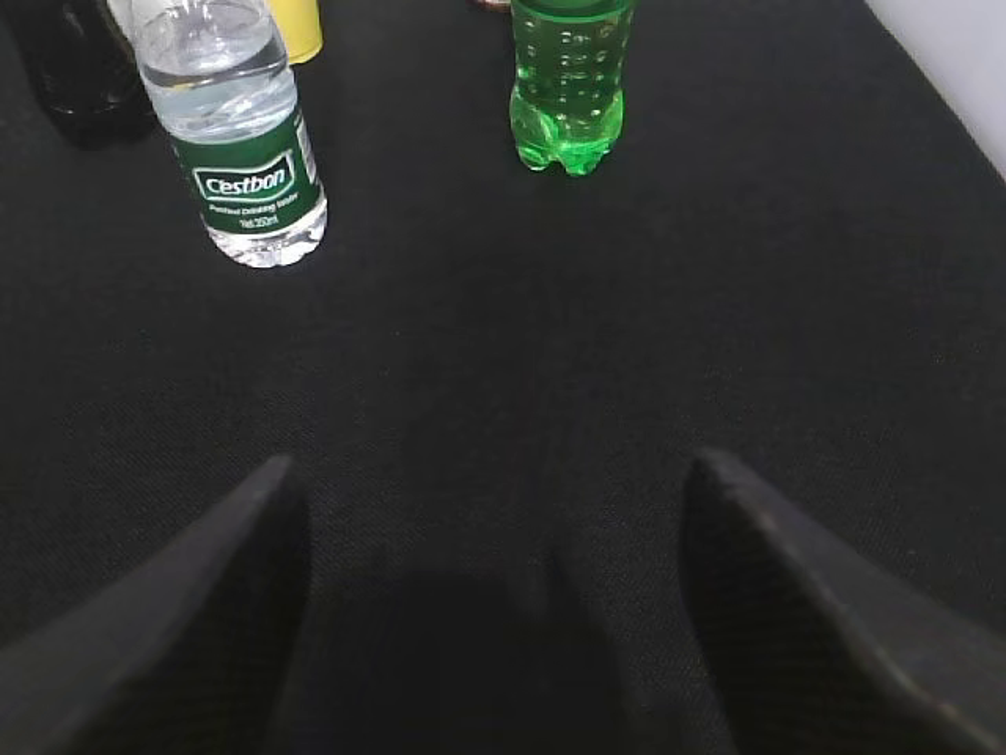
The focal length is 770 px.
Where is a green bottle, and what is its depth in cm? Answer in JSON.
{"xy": [569, 81], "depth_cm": 35.9}
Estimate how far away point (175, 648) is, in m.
0.075
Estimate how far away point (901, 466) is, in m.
0.289
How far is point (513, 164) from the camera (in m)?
0.399
